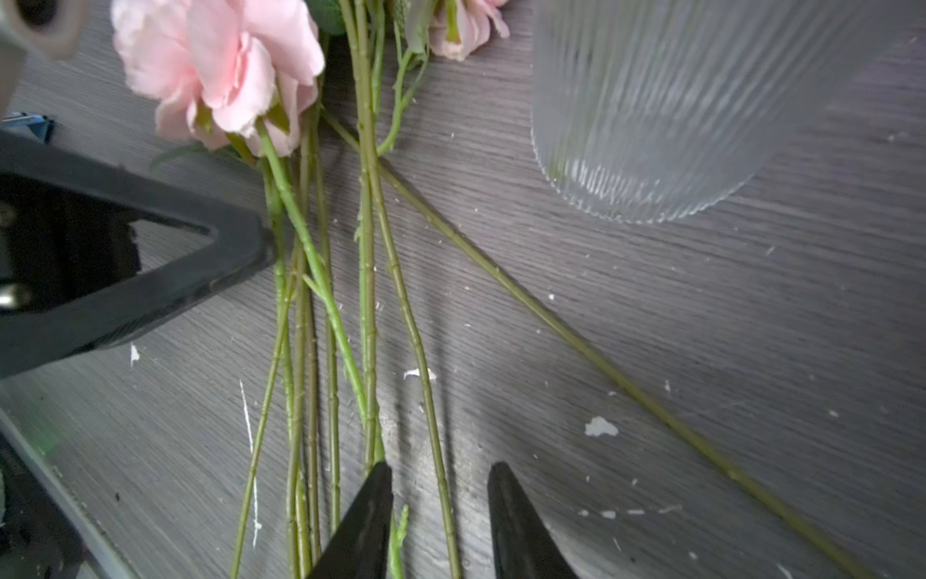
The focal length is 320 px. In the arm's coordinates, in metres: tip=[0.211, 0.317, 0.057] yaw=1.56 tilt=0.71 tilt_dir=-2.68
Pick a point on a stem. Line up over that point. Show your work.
Stem: at (763, 495)
Going straight down, the gripper lands at: (479, 436)
Gap right in the image: about 0.094 m
Gap up in the image: about -0.010 m
Image right, in the arm's axes = (cos(yaw), sin(yaw)) = (cos(1.56), sin(1.56)) = (0.011, 1.000)
Image up, in the arm's axes = (-sin(yaw), cos(yaw)) = (-1.000, 0.011)
Move = gap right * image right + gap up * image up = 0.094 * (0.011, 1.000) + (-0.010) * (-1.000, 0.011) = (0.011, 0.094) m
New position = tip + move = (0.211, 0.317) + (0.011, 0.094) = (0.222, 0.411) m
Distance to move = sqrt(0.011^2 + 0.094^2) = 0.095 m
Lined up already (within 0.02 m)? 0.095 >= 0.02, so no
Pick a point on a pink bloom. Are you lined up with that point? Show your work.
Pink bloom: at (220, 57)
Going straight down, the gripper lands at: (479, 436)
Gap right in the image: about -0.071 m
Gap up in the image: about 0.129 m
Image right, in the arm's axes = (cos(yaw), sin(yaw)) = (cos(1.56), sin(1.56)) = (0.011, 1.000)
Image up, in the arm's axes = (-sin(yaw), cos(yaw)) = (-1.000, 0.011)
Move = gap right * image right + gap up * image up = -0.071 * (0.011, 1.000) + 0.129 * (-1.000, 0.011) = (-0.130, -0.070) m
New position = tip + move = (0.211, 0.317) + (-0.130, -0.070) = (0.081, 0.247) m
Distance to move = sqrt((-0.130)^2 + (-0.070)^2) = 0.148 m
Lined up (within 0.02 m)? 0.148 >= 0.02, so no
